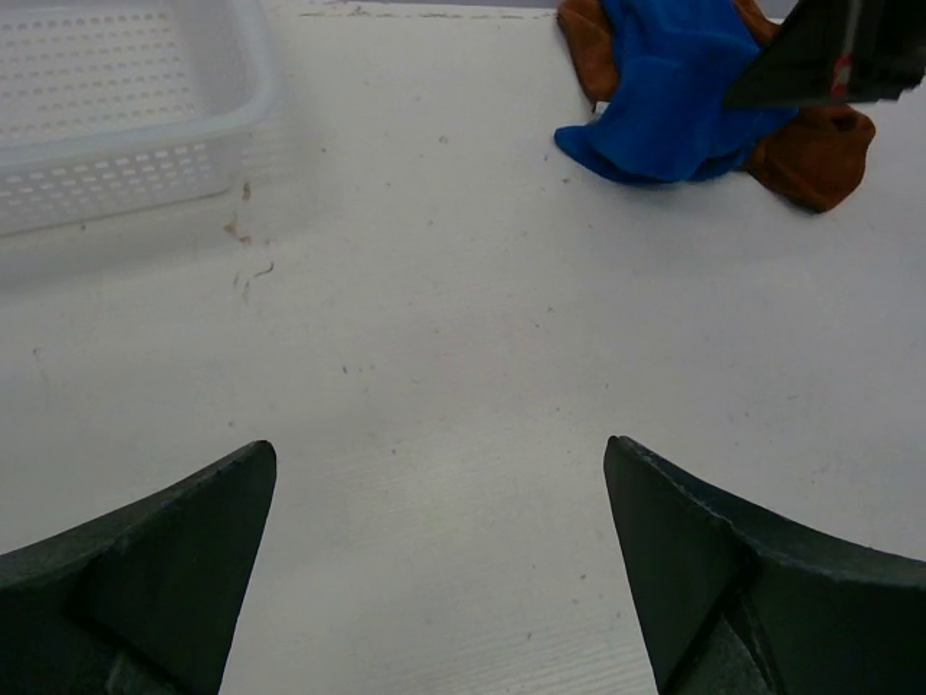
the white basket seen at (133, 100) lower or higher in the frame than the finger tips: higher
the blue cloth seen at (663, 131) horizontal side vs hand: right
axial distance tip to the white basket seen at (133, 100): 33.3 cm
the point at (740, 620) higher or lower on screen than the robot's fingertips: lower
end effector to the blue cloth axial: 32.6 cm
